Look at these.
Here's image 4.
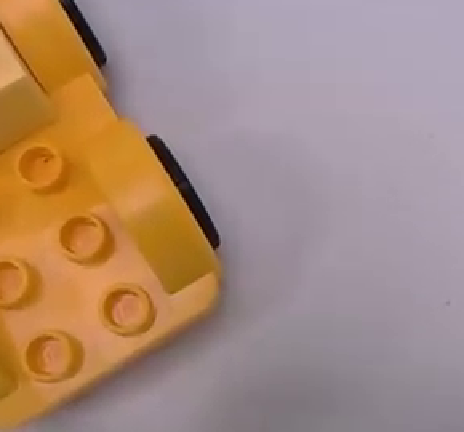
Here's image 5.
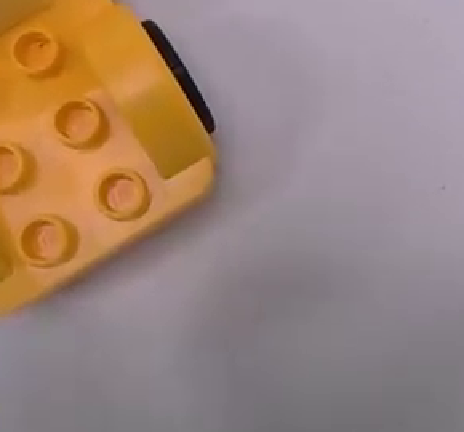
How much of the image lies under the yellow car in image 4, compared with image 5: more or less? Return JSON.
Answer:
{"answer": "less"}
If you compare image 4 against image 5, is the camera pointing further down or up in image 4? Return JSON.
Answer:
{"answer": "up"}
